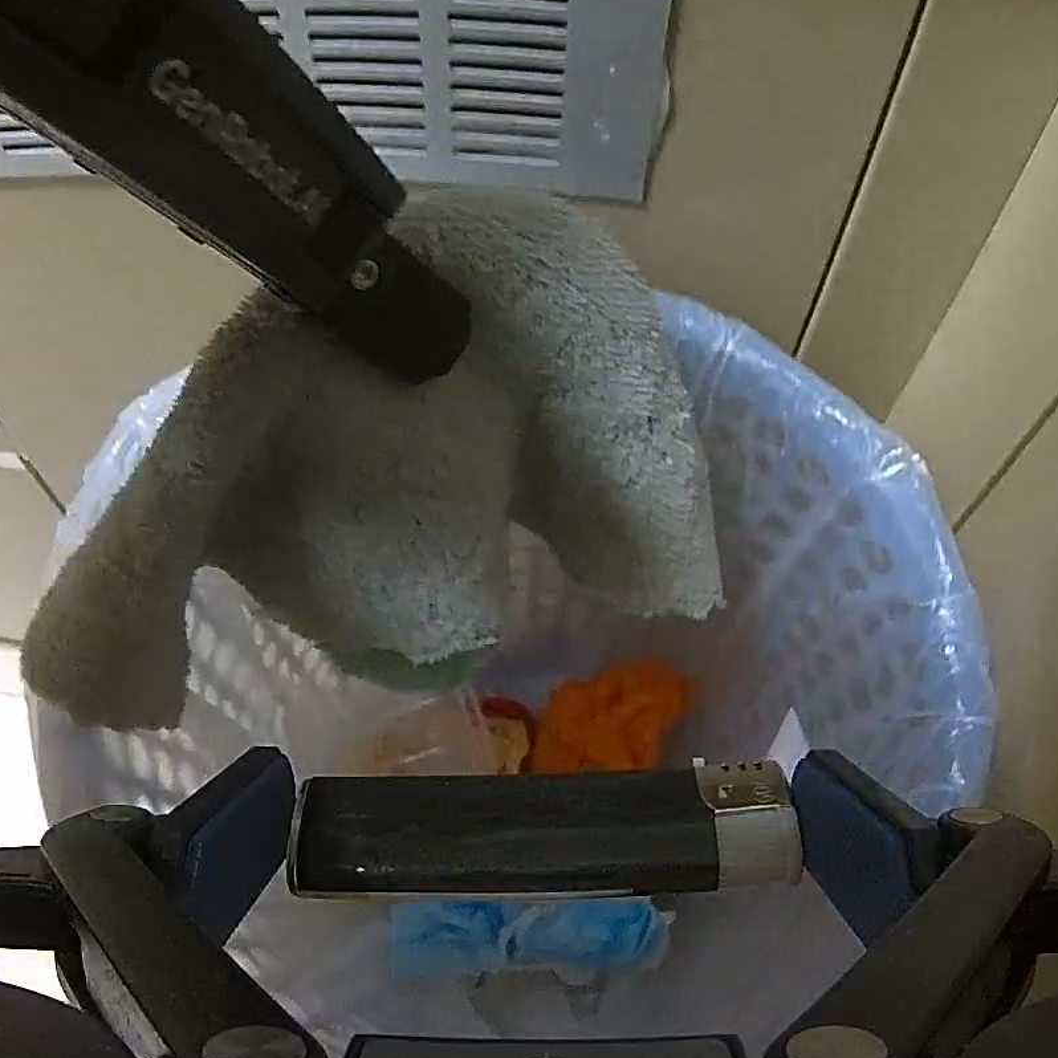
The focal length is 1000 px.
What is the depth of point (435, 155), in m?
0.258
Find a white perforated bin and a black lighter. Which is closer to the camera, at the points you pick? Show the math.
White perforated bin: pixel (865, 538), depth ≈ 25.6 cm
Black lighter: pixel (520, 835), depth ≈ 12.1 cm
Comparison: 12.1 < 25.6
Closer: black lighter
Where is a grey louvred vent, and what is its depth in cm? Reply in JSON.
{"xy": [466, 76], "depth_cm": 23.4}
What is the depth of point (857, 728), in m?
0.260
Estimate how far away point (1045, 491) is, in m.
0.208
